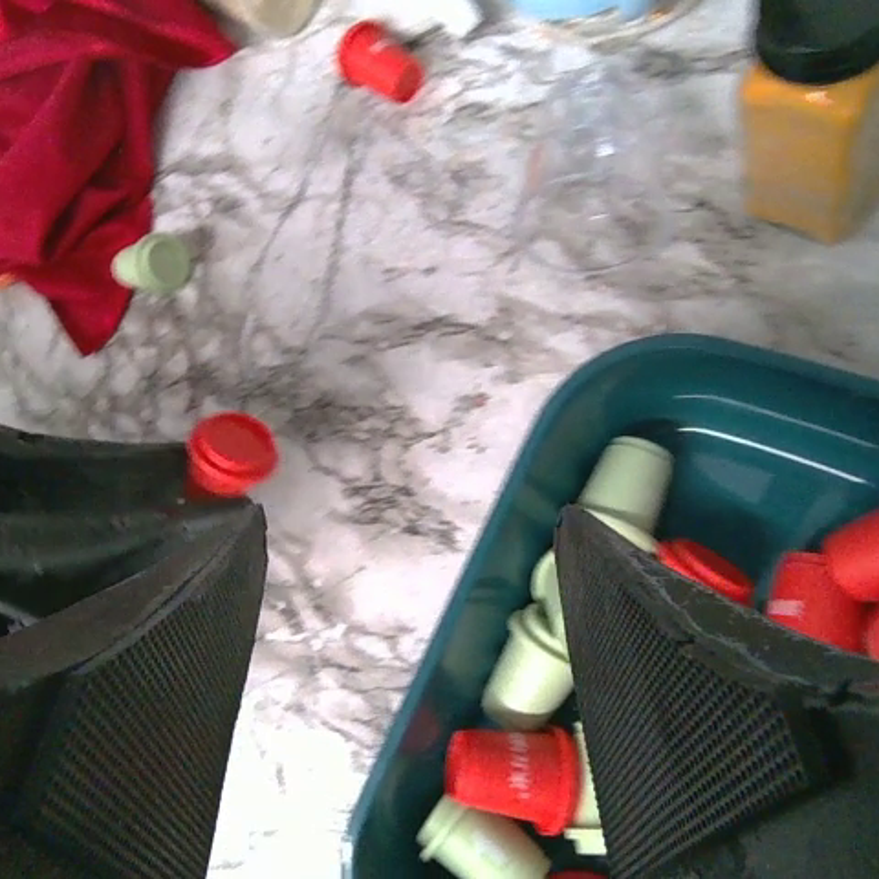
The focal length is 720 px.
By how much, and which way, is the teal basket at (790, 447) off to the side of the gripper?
14.2 cm right
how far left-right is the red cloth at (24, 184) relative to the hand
23.5 cm left
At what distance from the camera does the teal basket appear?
26.6 cm
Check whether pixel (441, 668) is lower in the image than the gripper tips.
yes
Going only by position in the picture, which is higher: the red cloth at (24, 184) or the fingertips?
the red cloth at (24, 184)
